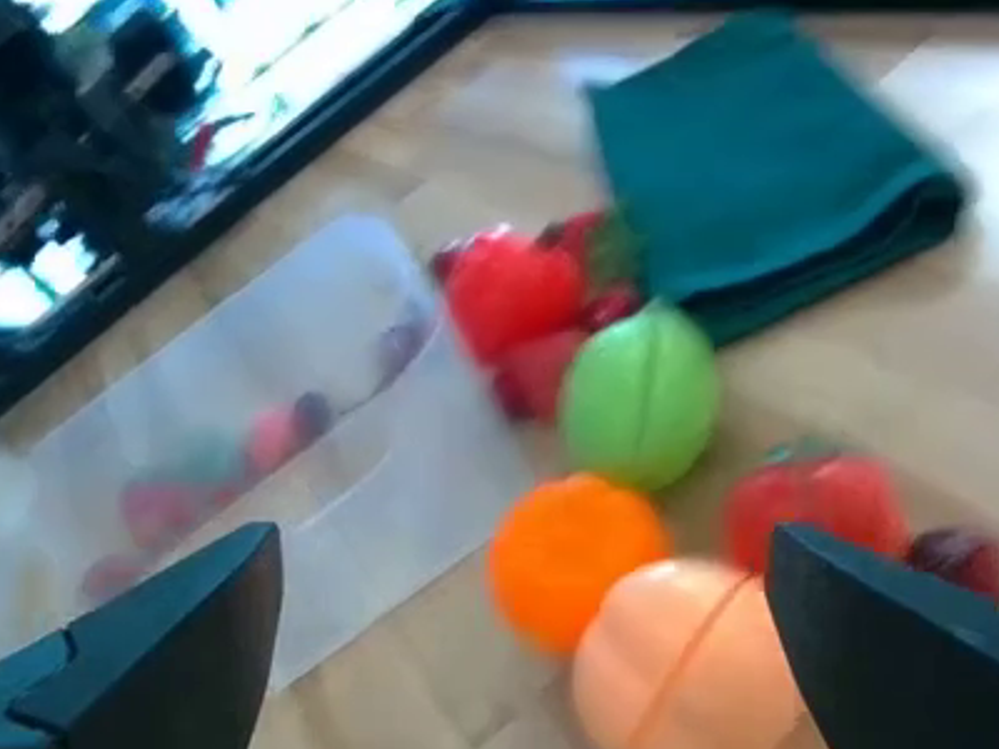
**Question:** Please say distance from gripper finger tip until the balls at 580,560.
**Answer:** I'd put it at 118mm.

